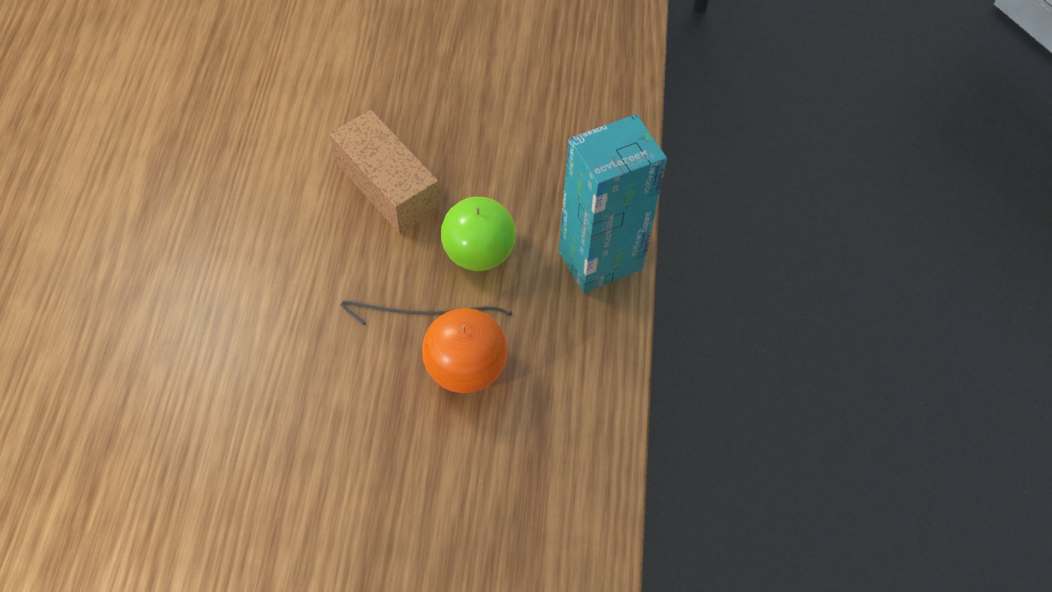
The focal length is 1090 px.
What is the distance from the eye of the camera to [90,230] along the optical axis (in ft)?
3.908

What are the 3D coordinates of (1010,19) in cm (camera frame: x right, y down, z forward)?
(103.9, -59.2, 234.2)

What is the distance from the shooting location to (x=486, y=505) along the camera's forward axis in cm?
103.8

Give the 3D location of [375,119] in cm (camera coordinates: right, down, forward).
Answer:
(-16.8, -19.6, 121.5)

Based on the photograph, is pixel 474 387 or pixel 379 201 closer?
pixel 474 387

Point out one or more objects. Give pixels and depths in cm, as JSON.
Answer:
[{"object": "box", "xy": [610, 201], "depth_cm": 103.4}]

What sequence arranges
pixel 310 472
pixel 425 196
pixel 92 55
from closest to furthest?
pixel 310 472 → pixel 425 196 → pixel 92 55

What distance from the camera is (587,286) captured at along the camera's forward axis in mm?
1155

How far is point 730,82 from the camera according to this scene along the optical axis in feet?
7.317

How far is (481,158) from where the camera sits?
1256mm

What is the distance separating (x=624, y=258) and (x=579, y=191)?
0.119m

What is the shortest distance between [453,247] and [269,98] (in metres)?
0.336

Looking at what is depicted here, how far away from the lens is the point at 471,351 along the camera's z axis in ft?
3.417

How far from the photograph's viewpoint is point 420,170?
1179mm

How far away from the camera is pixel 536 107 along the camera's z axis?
1.297 meters

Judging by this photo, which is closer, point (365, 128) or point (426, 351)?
point (426, 351)

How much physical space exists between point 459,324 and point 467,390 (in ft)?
0.216

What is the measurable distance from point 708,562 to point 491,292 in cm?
76.1
